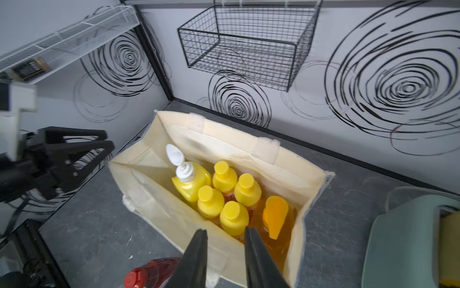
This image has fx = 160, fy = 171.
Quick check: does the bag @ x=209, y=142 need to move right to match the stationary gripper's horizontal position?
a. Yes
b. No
a. Yes
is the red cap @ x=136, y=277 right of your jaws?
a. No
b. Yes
a. No
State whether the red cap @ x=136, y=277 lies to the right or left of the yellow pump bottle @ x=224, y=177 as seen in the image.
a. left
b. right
a. left
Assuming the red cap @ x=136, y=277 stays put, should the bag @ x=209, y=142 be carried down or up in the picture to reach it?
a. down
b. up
a. down
